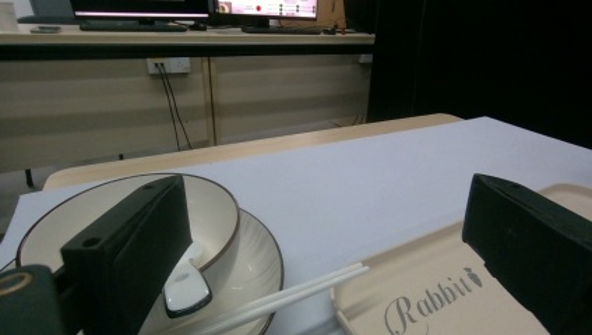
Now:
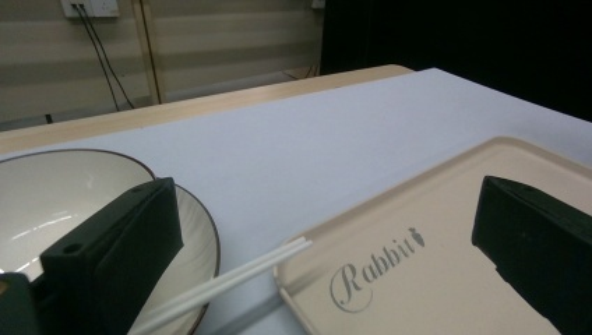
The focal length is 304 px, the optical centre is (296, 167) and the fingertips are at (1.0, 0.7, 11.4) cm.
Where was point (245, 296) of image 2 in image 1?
[306, 314]
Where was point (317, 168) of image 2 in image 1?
[369, 205]
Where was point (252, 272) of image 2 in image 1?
[312, 290]
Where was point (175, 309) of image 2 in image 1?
[242, 315]
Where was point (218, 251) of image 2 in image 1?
[283, 269]
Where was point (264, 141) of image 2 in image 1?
[317, 179]
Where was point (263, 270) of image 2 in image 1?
[324, 287]
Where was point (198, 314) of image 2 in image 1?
[265, 322]
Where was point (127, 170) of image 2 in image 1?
[212, 193]
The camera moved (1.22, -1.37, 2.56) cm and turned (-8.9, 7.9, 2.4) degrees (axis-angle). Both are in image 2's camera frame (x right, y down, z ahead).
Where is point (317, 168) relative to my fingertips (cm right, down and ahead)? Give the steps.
In image 1: (369, 205)
Lens distortion: small, but the shift is too small to rely on once the turn is undone
Depth by eye ≈ 32.2 cm
Right of the camera = (x − centre x) × depth ÷ focal length = (317 − 296) × 32.2 ÷ 304 = 2.2 cm
Down from the camera = (y − centre y) × depth ÷ focal length = (168 − 167) × 32.2 ÷ 304 = 0.1 cm
From the fingertips = (right, down, depth) − fingertips = (2.2, 0.1, 32.2) − (1.0, 0.7, 11.4) = (1.2, -0.6, 20.8) cm
Is that point where the fingertips would close? no
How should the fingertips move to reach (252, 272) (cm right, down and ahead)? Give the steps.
In image 1: (312, 290)
Lens distortion: small
With the camera's turn undone = (312, 290) rotated by (8.9, -7.9, -2.4) degrees = (274, 238)
Disparity in y = 238 − 272 = -34 px
Pixels from centre = 238 − 167 = 71 px
Depth = (focal length × move down − pixels from centre × move ahead) ÷ disparity = (304 × (-1.37) − 71 × 2.56) ÷ (-34) = (-416.48 − 181.76) ÷ (-34) = -598.24 ÷ (-34) = 17.6 cm
Right of the camera = (x − centre x) × depth ÷ focal length = (252 − 296) × 17.6 ÷ 304 = -2.5 cm
Down from the camera = (y − centre y) × depth ÷ focal length = (272 − 167) × 17.6 ÷ 304 = 6.1 cm
From the fingertips = (right, down, depth) − fingertips = (-2.5, 6.1, 17.6) − (1.0, 0.7, 11.4) = (-3.5, 5.4, 6.2) cm
Is that point where the fingertips would close? no
